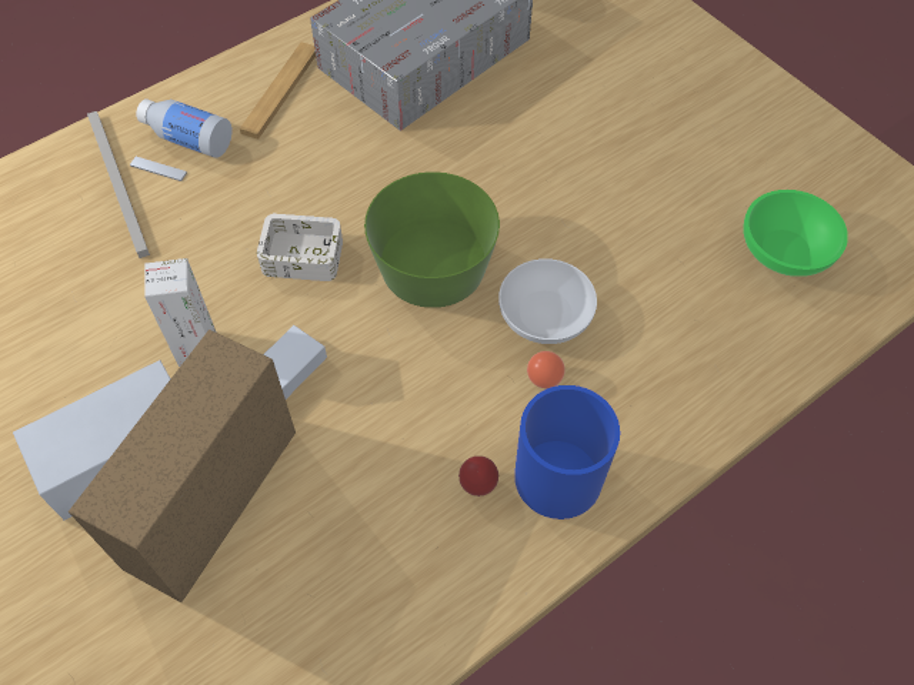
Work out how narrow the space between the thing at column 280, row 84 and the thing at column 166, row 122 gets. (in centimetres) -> 1.4 cm.
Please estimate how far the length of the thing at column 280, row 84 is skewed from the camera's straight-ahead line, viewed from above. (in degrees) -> 21 degrees.
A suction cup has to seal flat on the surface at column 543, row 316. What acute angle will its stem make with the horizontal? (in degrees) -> 90 degrees.
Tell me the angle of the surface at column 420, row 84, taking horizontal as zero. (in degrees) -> 90 degrees.
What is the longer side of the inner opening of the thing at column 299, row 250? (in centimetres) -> 7.4 cm.
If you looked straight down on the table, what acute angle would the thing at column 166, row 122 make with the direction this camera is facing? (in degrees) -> 66 degrees.
